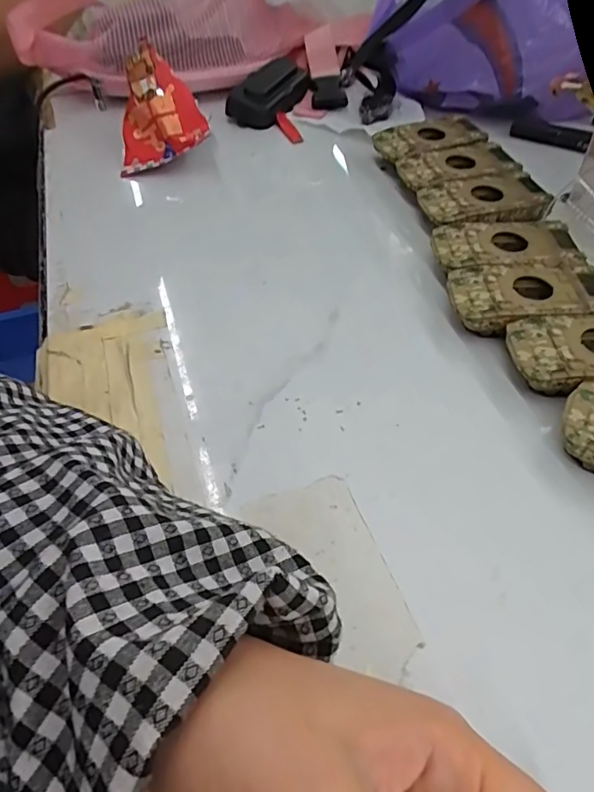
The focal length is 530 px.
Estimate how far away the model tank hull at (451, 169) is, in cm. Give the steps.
Edges: (399, 177), (508, 154)
Physical span ≈ 9.4 cm
Apparent span = √((508 − 399)² + (177 − 154)²) = 111 px
Distance from the camera = focal length × physical span ÷ apparent span = 530 × 9.4 ÷ 111 = 44.9 cm
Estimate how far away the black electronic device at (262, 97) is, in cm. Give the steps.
Edges: (237, 124), (304, 69)
Physical span ≈ 8.9 cm
Apparent span = √((304 − 237)² + (124 − 69)²) = 87 px
Distance from the camera = focal length × physical span ÷ apparent span = 530 × 8.9 ÷ 87 = 54.2 cm
